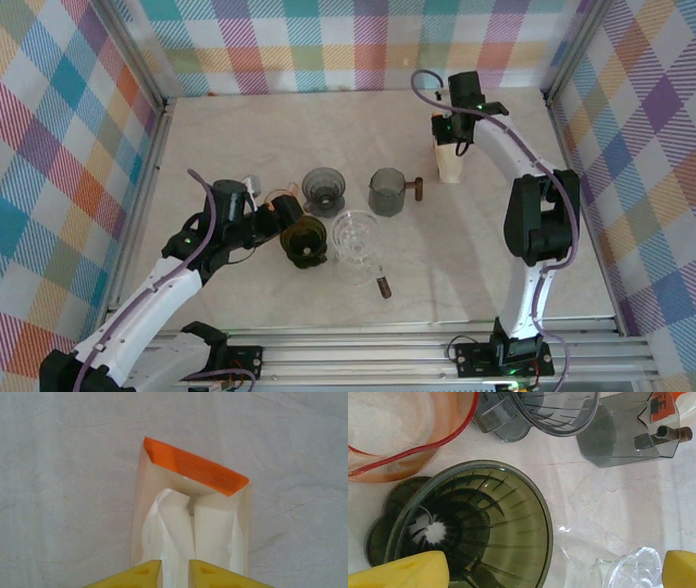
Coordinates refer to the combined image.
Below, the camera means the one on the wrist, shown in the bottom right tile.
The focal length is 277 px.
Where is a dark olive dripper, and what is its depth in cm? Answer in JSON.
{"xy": [472, 534], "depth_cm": 21.9}
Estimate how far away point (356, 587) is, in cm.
6.9
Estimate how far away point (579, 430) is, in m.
0.23
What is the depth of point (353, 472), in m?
0.12
